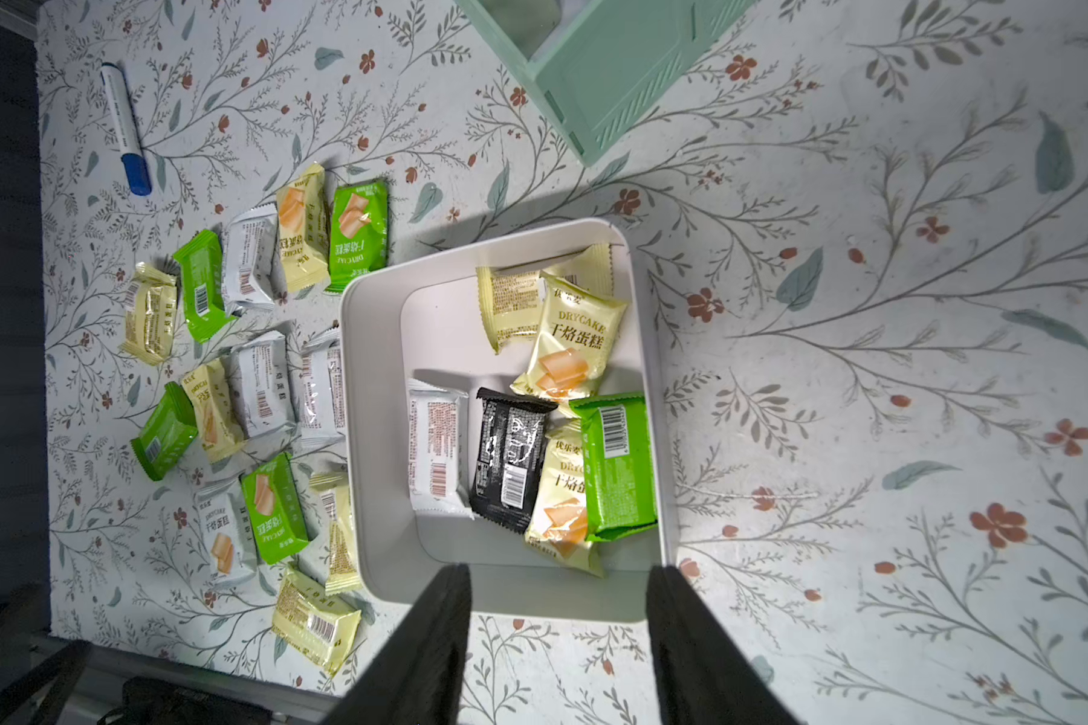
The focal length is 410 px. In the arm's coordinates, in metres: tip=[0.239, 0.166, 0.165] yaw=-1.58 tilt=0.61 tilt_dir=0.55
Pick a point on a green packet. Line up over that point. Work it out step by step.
Green packet: at (619, 464)
Where the gripper would land: (649, 469)
Error right in the image ~ -0.015 m
Error up in the image ~ 0.002 m
Image right, in the arm's axes = (cos(yaw), sin(yaw)) = (cos(-1.58), sin(-1.58)) = (-0.009, -1.000)
Image up, in the arm's axes = (-sin(yaw), cos(yaw)) = (1.000, -0.009)
Move = error right * image right + error up * image up = -0.015 * (-0.009, -1.000) + 0.002 * (1.000, -0.009) = (0.002, 0.015) m
New position = tip + move = (0.239, 0.166) + (0.002, 0.015) = (0.241, 0.181) m
Distance to move = sqrt(0.002**2 + 0.015**2) = 0.015 m
Lined up before moving (within 0.02 m)? 0.015 < 0.02, so yes
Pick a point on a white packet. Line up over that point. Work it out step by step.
White packet: at (436, 453)
Where the gripper would land: (649, 469)
Error right in the image ~ -0.145 m
Error up in the image ~ -0.004 m
Image right, in the arm's axes = (cos(yaw), sin(yaw)) = (cos(-1.58), sin(-1.58)) = (-0.009, -1.000)
Image up, in the arm's axes = (-sin(yaw), cos(yaw)) = (1.000, -0.009)
Move = error right * image right + error up * image up = -0.145 * (-0.009, -1.000) + (-0.004) * (1.000, -0.009) = (-0.003, 0.145) m
New position = tip + move = (0.239, 0.166) + (-0.003, 0.145) = (0.236, 0.311) m
Distance to move = sqrt((-0.003)**2 + 0.145**2) = 0.145 m
Lined up before moving (within 0.02 m)? 0.145 >= 0.02, so no
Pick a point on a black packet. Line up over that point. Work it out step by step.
Black packet: at (512, 464)
Where the gripper would land: (649, 469)
Error right in the image ~ -0.086 m
Error up in the image ~ -0.006 m
Image right, in the arm's axes = (cos(yaw), sin(yaw)) = (cos(-1.58), sin(-1.58)) = (-0.009, -1.000)
Image up, in the arm's axes = (-sin(yaw), cos(yaw)) = (1.000, -0.009)
Move = error right * image right + error up * image up = -0.086 * (-0.009, -1.000) + (-0.006) * (1.000, -0.009) = (-0.005, 0.086) m
New position = tip + move = (0.239, 0.166) + (-0.005, 0.086) = (0.234, 0.252) m
Distance to move = sqrt((-0.005)**2 + 0.086**2) = 0.086 m
Lined up before moving (within 0.02 m)? 0.086 >= 0.02, so no
